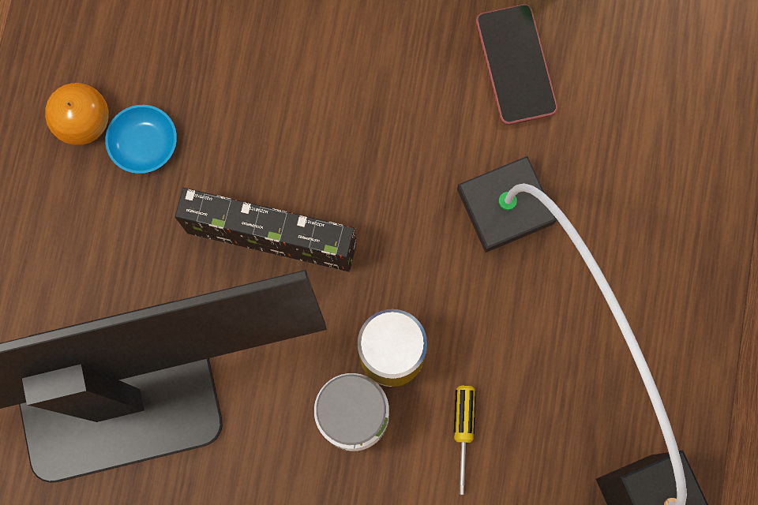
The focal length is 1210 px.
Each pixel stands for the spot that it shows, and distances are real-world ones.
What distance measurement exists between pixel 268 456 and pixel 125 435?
16.3cm

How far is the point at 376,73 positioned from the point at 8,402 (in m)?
0.57

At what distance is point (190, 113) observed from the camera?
1448 millimetres

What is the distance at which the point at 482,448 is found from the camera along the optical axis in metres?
1.37

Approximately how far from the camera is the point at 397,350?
1.28m

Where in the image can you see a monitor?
(150, 400)

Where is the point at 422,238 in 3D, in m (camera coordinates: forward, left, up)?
(1.416, -0.050, 0.016)

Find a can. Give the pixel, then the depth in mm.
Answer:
(392, 347), 1281 mm

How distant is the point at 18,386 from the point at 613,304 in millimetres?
564

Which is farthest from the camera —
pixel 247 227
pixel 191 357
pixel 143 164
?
pixel 143 164

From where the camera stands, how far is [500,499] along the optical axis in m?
1.36

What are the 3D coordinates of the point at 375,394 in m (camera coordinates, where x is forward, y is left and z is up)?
(1.278, 0.004, -0.150)

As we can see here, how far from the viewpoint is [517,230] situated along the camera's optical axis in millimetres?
1389

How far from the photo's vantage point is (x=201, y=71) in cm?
145.9

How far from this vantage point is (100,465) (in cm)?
135.8

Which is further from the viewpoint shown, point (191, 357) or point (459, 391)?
point (459, 391)

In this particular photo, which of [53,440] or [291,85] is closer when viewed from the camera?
[53,440]

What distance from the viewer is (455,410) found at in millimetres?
1362

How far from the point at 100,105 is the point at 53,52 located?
4.79 inches
